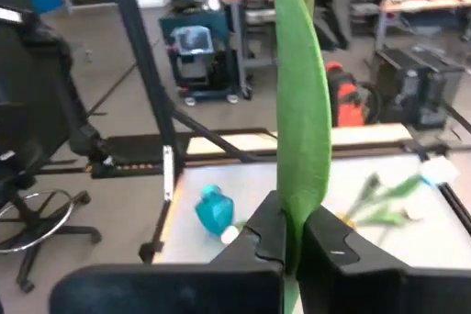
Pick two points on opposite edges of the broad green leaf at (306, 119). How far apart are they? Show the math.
True span ≈ 1.5 cm
Edge pixels: (276, 120), (330, 119)
Apparent span = √((330 - 276)² + (120 - 119)²) = 54 px
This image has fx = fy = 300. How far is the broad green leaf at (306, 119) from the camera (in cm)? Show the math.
Distance from the camera = focal length · true span / apparent span = 300 · 1.5 / 54 = 8.3 cm
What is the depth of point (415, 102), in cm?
234.5
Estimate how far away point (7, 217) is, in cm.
186.2
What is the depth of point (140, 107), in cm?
304.0
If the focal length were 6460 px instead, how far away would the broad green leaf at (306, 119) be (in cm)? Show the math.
Distance from the camera = focal length · true span / apparent span = 6460 · 1.5 / 54 = 179.4 cm
